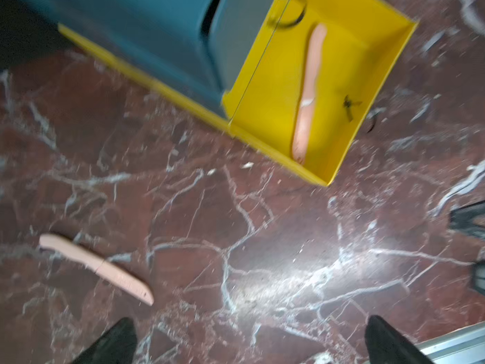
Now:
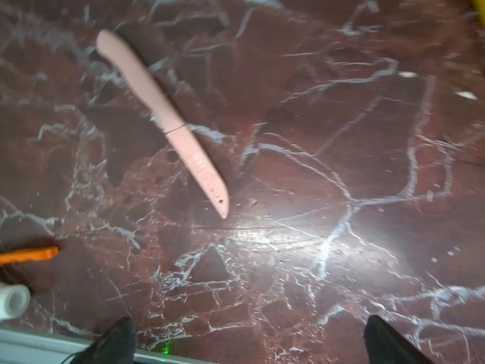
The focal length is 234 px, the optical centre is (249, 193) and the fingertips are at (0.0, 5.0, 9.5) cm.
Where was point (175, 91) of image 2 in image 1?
[93, 244]
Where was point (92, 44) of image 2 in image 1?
[38, 244]
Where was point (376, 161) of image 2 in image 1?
[223, 221]
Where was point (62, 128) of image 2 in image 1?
[35, 299]
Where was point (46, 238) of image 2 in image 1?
out of view
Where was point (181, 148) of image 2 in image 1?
[108, 275]
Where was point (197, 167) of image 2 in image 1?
[122, 280]
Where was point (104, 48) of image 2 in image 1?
[44, 243]
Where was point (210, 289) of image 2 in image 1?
[168, 359]
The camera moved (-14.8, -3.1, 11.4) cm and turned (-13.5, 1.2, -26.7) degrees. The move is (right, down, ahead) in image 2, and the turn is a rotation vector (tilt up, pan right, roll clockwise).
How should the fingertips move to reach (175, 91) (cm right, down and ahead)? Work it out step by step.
In image 1: (93, 244)
Lens distortion: small
Corrected for the turn = (93, 244) rotated by (13.5, -1.2, 26.7) degrees = (90, 112)
Disparity in x = 90 − 175 = -85 px
Pixels from centre = 90 − 249 = -159 px
Depth = (focal length × move right − pixels from centre × move ahead) / disparity = (234 × (-14.8) − (-159) × 11.4) / (-85) = (-3463.2 − (-1812.6)) / (-85) = -1650.6 / (-85) = 19.4 cm
Right of the camera ≈ -6.1 cm
Down from the camera ≈ -7.9 cm
Offset = (right, down, depth) − fingertips = (-6.1, -7.9, 19.4) − (0.0, 5.0, 9.5) = (-6.1, -12.9, 9.9) cm
Would closing now pinch that exact spot? no
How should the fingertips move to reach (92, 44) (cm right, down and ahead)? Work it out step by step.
In image 1: (38, 244)
Lens distortion: small
Corrected for the turn = (38, 244) rotated by (13.5, -1.2, 26.7) degrees = (36, 85)
Disparity in x = 36 − 92 = -56 px
Pixels from centre = 36 − 249 = -213 px
Depth = (focal length × move right − pixels from centre × move ahead) / disparity = (234 × (-14.8) − (-213) × 11.4) / (-56) = (-3463.2 − (-2428.2)) / (-56) = -1035 / (-56) = 18.5 cm
Right of the camera ≈ -12.5 cm
Down from the camera ≈ -11.1 cm
Offset = (right, down, depth) − fingertips = (-12.5, -11.1, 18.5) − (0.0, 5.0, 9.5) = (-12.5, -16.1, 9.0) cm
Would closing now pinch that exact spot? no
